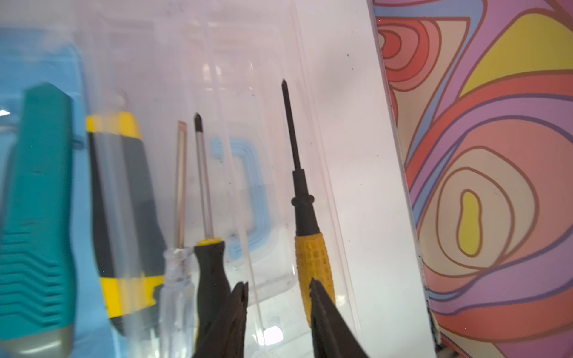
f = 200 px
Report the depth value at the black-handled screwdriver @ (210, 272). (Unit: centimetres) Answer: That's 11.3 cm.
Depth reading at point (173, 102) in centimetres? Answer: Its depth is about 23.4 cm.
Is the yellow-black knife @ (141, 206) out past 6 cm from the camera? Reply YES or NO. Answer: YES
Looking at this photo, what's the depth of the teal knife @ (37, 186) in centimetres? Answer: Depth: 12.2 cm.
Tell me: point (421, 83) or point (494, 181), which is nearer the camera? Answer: It looks like point (494, 181) is nearer.
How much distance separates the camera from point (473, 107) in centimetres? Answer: Estimated at 28.2 cm.
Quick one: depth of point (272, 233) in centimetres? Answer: About 25.2 cm from the camera.
